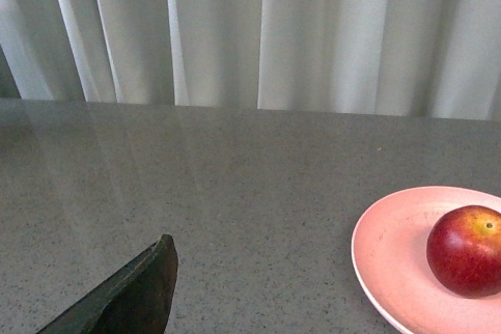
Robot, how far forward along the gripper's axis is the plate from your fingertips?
about 8.2 in
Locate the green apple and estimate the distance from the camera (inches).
I can't find the green apple in this picture.
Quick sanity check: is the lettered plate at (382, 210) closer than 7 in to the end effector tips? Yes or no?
No lettered plate in view, so I can't say.
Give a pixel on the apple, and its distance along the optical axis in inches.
(471, 248), 13.8 in
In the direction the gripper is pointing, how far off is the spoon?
I can't find the spoon in this picture.
